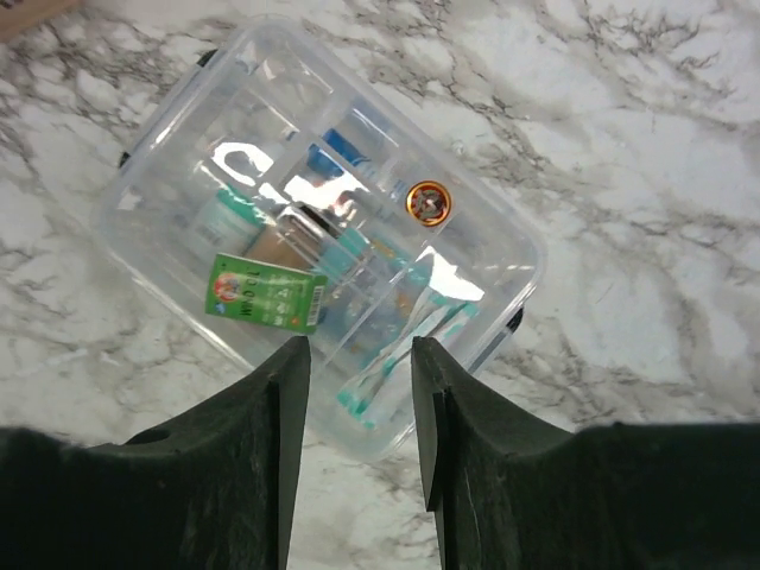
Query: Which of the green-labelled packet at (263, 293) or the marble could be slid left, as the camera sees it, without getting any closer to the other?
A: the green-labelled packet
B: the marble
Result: A
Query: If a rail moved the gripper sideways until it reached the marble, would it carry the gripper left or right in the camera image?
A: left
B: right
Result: B
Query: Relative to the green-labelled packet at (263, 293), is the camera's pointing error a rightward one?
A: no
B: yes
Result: B
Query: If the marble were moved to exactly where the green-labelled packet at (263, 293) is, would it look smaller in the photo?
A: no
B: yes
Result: A
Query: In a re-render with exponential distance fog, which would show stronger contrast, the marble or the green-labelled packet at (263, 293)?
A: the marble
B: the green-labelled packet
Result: B
